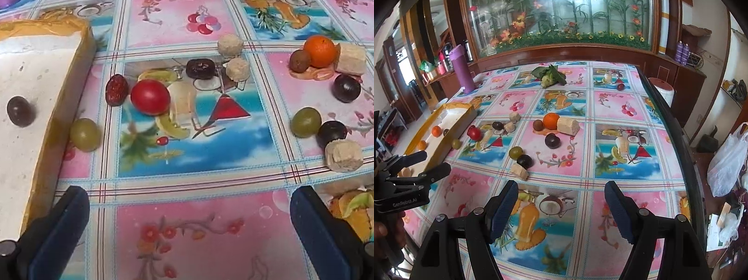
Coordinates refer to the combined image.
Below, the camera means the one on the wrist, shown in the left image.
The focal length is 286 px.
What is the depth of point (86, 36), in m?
0.254
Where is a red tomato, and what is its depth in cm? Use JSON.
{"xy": [150, 96], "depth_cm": 22.3}
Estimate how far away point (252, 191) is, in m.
0.196
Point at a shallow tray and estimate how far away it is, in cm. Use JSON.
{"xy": [72, 65], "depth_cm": 22.1}
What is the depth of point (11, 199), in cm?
18.6
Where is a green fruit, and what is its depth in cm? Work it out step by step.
Position in the image: (84, 134)
Opposite edges: (70, 127), (101, 143)
Apparent size = √((101 - 70)² + (143 - 127)²) = 35 px
Physical size ≈ 2.7 cm
Depth = focal length · physical size / apparent size = 286 · 2.7 / 35 = 22.1 cm
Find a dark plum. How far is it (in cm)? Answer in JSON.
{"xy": [21, 109], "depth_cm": 22.1}
